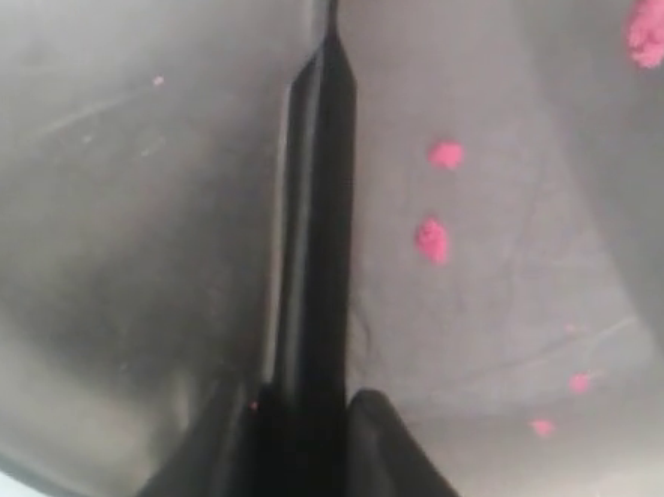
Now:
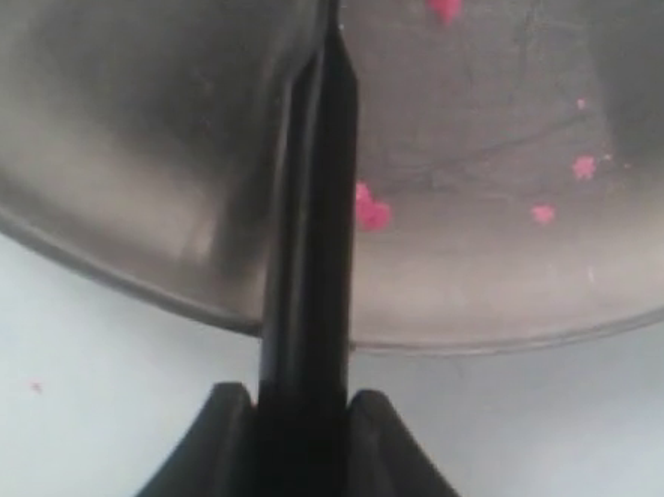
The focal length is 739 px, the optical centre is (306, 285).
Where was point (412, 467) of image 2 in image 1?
on the gripper
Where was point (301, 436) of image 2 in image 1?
on the gripper
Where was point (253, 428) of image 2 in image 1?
on the gripper
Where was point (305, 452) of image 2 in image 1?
on the gripper
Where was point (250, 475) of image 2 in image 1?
on the gripper
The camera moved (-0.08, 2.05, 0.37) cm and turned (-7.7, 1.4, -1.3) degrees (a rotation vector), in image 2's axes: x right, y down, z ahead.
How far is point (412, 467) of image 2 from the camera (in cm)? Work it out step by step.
In image 1: it moves with the camera, so can't triangulate
Depth ≈ 9.1 cm
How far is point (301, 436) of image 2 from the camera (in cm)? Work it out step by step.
In image 1: it moves with the camera, so can't triangulate
Depth ≈ 10.3 cm
